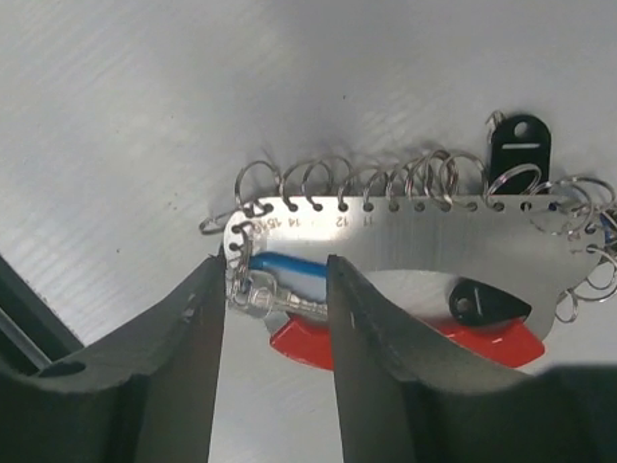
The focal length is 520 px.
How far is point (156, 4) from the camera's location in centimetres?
18.8

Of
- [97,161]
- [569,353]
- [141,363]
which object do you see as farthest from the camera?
[569,353]

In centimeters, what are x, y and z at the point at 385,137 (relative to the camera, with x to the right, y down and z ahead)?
(3.0, -3.7, 20.8)

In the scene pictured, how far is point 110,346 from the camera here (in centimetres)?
8.2

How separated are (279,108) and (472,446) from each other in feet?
0.56

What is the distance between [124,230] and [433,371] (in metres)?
0.18

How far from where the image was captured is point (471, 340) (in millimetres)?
232

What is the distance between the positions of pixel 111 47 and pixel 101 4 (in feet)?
0.05

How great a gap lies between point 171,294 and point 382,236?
0.411 feet

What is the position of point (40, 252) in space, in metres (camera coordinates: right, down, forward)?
(-0.120, 0.010, 0.229)

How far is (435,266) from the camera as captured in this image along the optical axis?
0.22 meters

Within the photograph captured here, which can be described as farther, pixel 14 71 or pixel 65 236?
pixel 65 236

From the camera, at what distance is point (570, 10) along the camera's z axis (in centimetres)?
18.9

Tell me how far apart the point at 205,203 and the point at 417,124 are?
9.2 centimetres

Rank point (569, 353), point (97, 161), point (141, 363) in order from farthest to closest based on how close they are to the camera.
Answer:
1. point (569, 353)
2. point (97, 161)
3. point (141, 363)

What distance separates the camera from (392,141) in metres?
0.21

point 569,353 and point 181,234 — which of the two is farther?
point 569,353

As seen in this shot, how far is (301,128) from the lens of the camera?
206mm

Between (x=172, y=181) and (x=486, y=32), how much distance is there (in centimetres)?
13.5

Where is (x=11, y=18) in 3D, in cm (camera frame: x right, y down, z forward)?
(-11.5, -8.2, 19.0)

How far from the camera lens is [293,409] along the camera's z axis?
0.851 feet

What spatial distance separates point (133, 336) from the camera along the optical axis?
8.7cm

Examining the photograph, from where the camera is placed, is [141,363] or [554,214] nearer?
[141,363]
